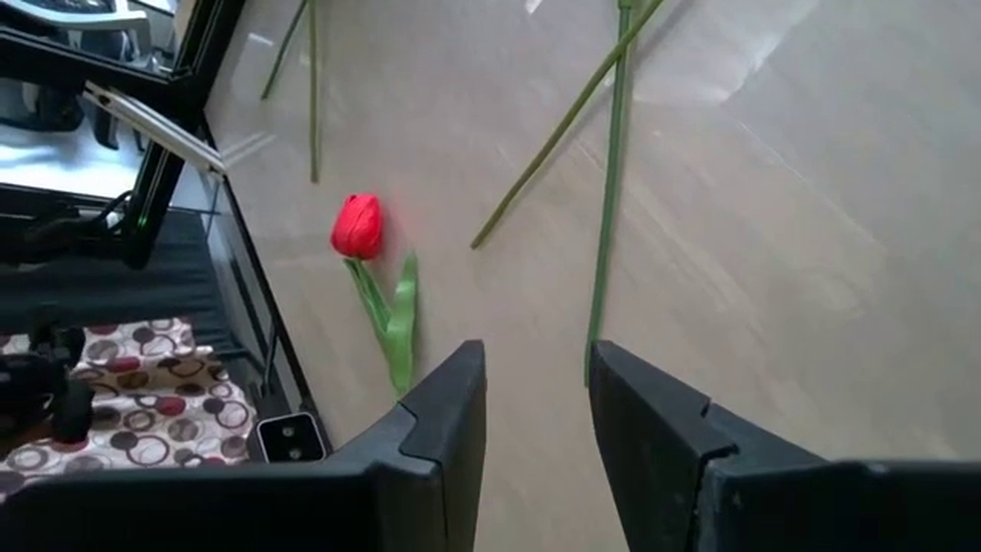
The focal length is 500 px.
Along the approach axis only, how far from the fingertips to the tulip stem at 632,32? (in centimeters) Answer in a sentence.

Along where the gripper points, the separation between its tips and the tulip stem at 632,32 is 16.1 centimeters.

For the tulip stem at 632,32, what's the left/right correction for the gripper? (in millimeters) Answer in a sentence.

Centering the tool tip on the tulip stem at 632,32 calls for a sideways translation of 51 millimeters to the right.

